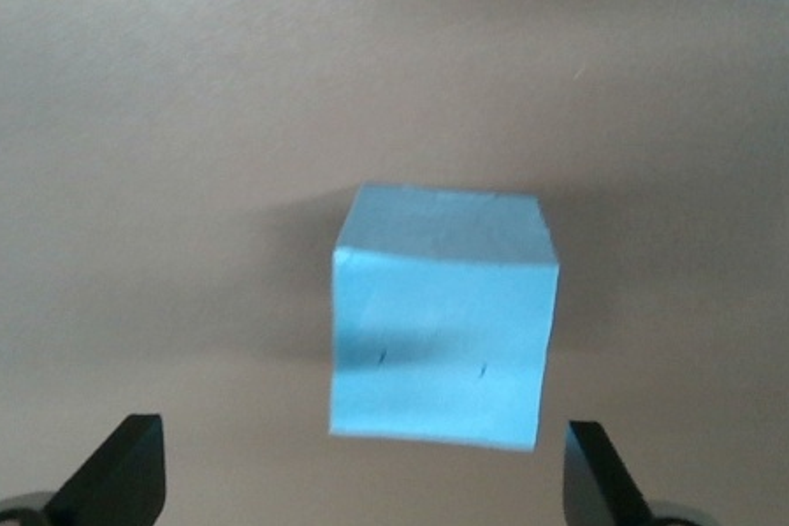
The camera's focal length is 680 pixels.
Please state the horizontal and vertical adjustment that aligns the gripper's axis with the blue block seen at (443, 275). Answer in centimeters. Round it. right by 2 cm, up by 4 cm
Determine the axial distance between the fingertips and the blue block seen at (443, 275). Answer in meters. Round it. about 0.02 m
